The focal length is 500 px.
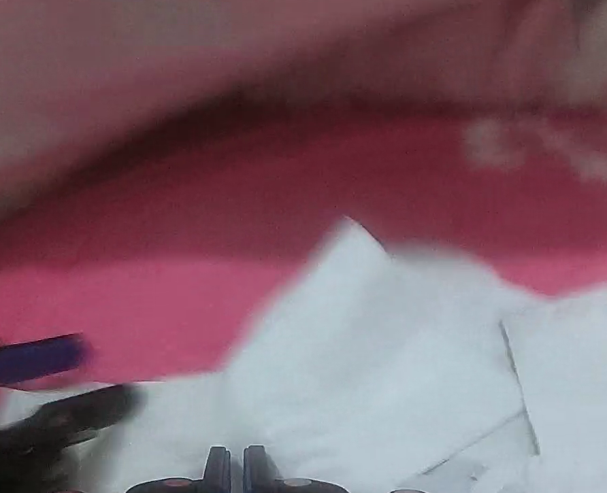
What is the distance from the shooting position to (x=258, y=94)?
30.9 cm

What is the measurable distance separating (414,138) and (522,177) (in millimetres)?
63

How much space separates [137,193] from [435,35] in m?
0.191

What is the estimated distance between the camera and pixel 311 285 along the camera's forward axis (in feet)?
0.573

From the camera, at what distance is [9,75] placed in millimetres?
194

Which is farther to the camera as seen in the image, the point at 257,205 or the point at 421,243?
the point at 257,205

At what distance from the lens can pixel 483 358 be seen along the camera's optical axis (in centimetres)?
16.5

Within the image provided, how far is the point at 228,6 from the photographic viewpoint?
18.1 centimetres

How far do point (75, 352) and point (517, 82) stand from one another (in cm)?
26.1

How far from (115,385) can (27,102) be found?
14.5 centimetres

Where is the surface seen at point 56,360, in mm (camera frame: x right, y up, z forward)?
(-109, -48, 202)

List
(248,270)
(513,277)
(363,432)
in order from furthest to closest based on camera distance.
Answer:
(248,270) → (513,277) → (363,432)

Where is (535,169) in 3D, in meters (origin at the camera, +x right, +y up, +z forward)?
(0.114, 0.041, 0.231)

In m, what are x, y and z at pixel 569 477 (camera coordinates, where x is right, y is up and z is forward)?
(0.080, -0.062, 0.121)

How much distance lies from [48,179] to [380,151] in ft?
0.724

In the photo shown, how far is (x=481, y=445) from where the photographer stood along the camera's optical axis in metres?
0.143

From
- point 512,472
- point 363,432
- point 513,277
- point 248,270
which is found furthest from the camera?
point 248,270

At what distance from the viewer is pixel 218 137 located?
0.312 meters

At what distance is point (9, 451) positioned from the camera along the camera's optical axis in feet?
0.452

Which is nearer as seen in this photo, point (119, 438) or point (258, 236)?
point (119, 438)

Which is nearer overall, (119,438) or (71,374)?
(119,438)

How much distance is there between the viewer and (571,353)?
153 mm
